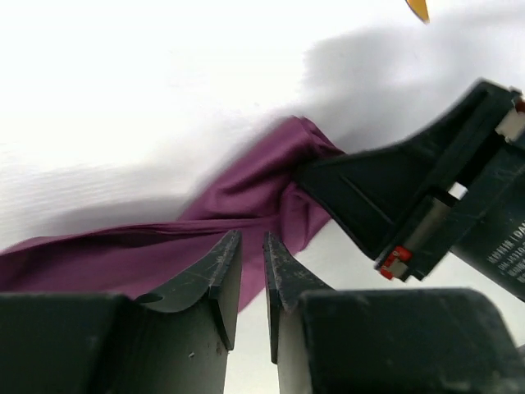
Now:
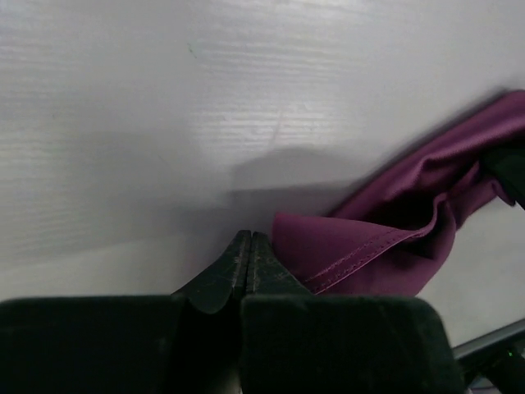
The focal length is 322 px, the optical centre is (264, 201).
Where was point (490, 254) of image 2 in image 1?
hidden
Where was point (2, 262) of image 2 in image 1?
out of view
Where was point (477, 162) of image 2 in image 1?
[293, 183]
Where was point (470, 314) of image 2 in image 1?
hidden
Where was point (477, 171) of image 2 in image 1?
[299, 189]
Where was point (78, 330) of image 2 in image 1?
on the gripper
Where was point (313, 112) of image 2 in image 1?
[106, 180]
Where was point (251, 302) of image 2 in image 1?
on the gripper
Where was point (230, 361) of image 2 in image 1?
on the gripper
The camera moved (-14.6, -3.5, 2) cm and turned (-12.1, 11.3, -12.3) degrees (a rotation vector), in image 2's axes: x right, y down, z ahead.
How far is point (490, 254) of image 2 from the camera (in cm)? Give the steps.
In image 1: hidden, so can't triangulate
Depth ≈ 30.3 cm
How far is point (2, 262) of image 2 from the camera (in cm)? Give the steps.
In image 1: out of view, so can't triangulate
Depth ≈ 12.7 cm
